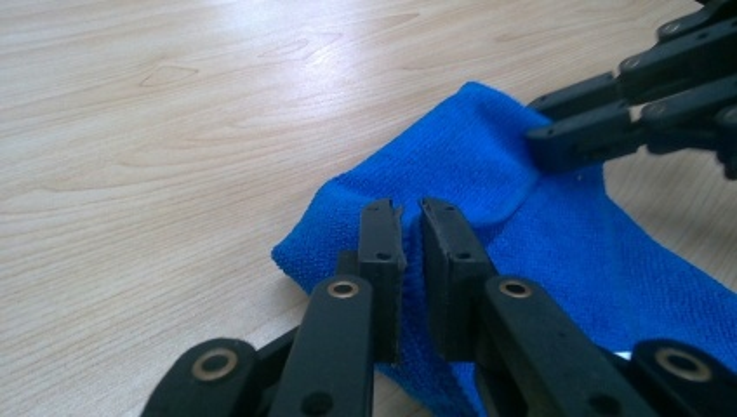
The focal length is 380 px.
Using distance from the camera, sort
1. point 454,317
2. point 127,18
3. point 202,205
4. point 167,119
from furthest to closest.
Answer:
point 127,18 → point 167,119 → point 202,205 → point 454,317

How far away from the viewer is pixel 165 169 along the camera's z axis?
0.17 metres

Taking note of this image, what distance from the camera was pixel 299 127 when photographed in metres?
0.20

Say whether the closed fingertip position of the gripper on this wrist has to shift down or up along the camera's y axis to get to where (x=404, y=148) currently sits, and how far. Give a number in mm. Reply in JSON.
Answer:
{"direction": "up", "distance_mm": 33}

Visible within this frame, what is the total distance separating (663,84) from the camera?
0.16 metres

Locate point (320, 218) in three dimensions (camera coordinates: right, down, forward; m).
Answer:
(-0.015, 0.003, 0.120)

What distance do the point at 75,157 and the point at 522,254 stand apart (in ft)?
0.66

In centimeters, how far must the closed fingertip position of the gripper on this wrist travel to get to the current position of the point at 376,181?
3.7

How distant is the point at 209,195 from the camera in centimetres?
17.0

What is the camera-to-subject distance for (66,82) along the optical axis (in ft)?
0.65

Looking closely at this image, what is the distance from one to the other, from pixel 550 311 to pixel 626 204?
0.18 m

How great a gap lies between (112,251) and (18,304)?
3.2cm

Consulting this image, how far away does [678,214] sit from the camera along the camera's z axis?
0.21 m

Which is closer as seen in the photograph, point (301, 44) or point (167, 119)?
point (167, 119)

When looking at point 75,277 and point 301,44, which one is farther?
point 301,44

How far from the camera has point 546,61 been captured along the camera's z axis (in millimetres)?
280

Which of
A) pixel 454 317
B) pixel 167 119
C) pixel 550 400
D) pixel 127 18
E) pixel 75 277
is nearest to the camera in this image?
pixel 550 400

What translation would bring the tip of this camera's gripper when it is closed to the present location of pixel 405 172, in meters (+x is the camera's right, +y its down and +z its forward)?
(0.005, -0.022, 0.039)

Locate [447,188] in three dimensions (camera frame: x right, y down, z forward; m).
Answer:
(0.033, -0.008, 0.158)

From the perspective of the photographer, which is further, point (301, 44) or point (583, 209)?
point (301, 44)

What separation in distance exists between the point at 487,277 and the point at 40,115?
0.721ft

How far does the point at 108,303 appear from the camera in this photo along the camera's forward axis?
13.8 centimetres

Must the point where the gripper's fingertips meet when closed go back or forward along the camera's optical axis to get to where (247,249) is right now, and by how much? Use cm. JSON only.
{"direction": "forward", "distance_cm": 4.5}

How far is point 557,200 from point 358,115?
0.11m

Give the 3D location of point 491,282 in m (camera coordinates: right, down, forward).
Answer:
(0.024, 0.014, 0.073)

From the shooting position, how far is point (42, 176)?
0.16m

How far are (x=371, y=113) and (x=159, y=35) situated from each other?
0.461 feet
